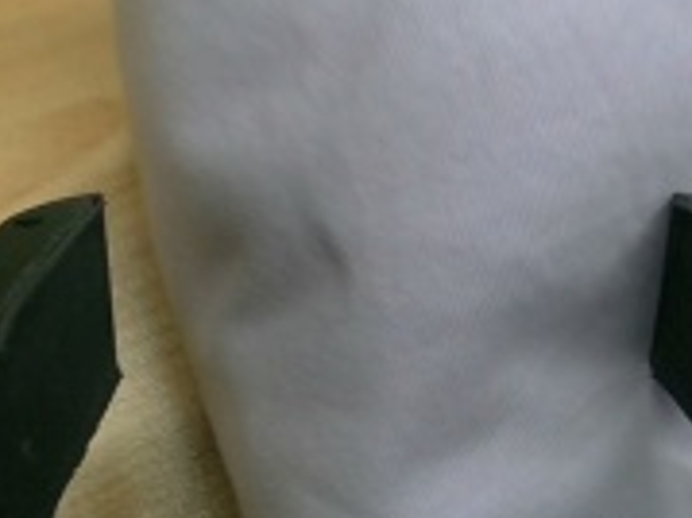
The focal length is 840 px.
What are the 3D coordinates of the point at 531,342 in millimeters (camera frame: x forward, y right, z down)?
(93, 20, 9)

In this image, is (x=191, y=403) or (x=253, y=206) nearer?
(x=253, y=206)

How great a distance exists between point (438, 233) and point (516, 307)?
0.012m

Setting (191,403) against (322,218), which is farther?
(191,403)

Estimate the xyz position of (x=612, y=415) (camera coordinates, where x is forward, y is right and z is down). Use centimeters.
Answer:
(9.8, 3.0, 1.8)

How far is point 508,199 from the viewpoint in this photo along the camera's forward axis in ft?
0.294

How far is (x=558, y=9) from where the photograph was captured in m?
0.089

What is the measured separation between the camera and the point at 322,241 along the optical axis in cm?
8.9

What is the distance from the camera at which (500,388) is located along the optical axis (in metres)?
0.092

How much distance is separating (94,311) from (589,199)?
2.16 inches

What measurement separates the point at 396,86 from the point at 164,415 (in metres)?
0.063

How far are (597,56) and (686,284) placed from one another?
2.6cm

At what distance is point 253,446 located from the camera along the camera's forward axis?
0.091 metres

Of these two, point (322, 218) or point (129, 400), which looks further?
point (129, 400)

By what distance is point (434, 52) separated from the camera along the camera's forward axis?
0.088 m

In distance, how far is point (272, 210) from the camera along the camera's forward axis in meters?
0.090

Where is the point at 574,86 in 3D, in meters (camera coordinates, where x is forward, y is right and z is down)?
(0.090, 0.024, -0.018)

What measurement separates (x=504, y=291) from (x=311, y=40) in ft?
0.111

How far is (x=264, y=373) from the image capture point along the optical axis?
0.092 meters

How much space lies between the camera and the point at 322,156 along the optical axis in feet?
0.290

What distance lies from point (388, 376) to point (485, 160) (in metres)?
0.025
